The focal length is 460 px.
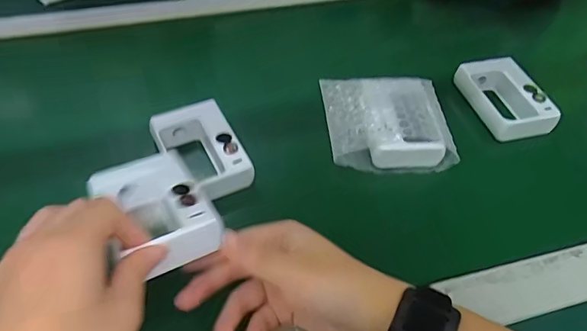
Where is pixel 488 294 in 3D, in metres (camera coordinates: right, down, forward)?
(0.146, 0.097, 0.347)

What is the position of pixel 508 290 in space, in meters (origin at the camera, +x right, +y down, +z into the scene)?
(0.163, 0.095, 0.352)

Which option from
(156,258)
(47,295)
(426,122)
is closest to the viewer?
(47,295)

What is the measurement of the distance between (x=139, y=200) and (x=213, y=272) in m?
0.08

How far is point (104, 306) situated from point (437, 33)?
618mm

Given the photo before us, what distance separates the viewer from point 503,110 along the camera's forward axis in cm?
49.1

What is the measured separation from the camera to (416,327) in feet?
0.87

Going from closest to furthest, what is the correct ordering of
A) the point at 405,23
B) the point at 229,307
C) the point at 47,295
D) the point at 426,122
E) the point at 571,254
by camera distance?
1. the point at 47,295
2. the point at 229,307
3. the point at 571,254
4. the point at 426,122
5. the point at 405,23

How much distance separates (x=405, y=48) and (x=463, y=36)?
0.09 m

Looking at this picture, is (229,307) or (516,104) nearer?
(229,307)

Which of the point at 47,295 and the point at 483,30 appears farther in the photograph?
the point at 483,30

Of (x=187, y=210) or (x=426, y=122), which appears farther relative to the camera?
(x=426, y=122)

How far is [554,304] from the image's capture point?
353mm

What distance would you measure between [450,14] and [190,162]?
0.45 m

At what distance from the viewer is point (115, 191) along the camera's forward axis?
325 millimetres

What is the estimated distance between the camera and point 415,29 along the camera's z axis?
0.68 metres

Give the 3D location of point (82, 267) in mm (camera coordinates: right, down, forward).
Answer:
(-96, 46, 212)

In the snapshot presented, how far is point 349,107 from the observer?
0.44 metres

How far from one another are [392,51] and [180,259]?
0.54m

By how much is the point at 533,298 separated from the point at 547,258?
1.36 inches

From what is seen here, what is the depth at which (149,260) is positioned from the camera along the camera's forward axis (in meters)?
0.26

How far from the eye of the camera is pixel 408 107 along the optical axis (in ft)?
1.39

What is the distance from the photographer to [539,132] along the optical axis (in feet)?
1.50
